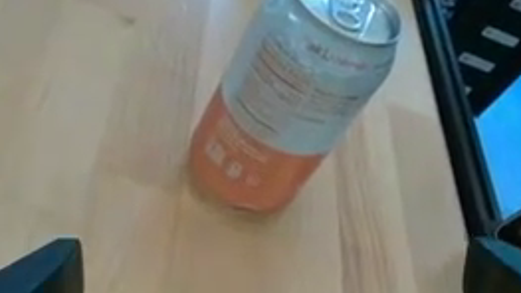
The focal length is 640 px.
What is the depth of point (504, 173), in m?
1.98
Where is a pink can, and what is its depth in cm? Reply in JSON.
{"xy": [292, 88], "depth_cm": 27.4}
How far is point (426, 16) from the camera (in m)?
0.56
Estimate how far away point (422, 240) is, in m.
0.38
